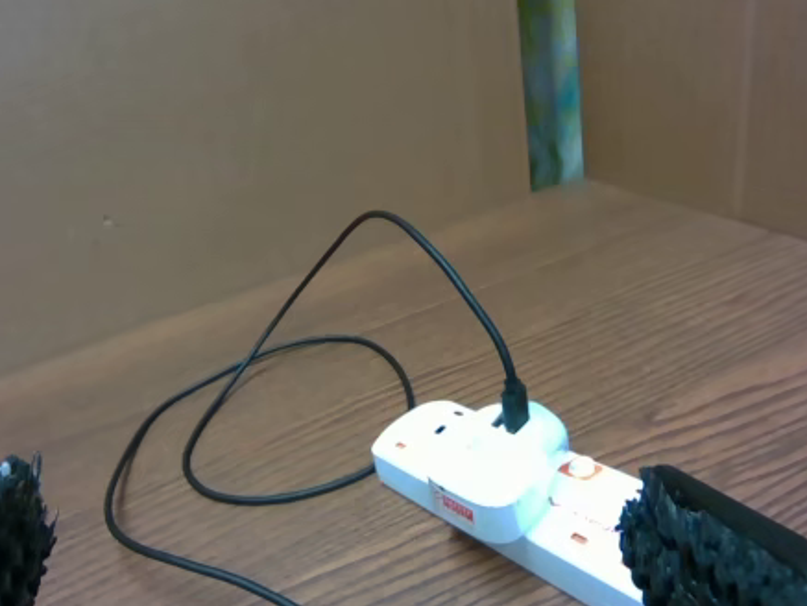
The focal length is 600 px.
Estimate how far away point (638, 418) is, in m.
0.362
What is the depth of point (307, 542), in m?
0.330
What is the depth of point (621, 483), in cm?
28.8
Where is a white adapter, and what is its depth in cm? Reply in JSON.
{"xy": [521, 492], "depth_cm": 26.7}
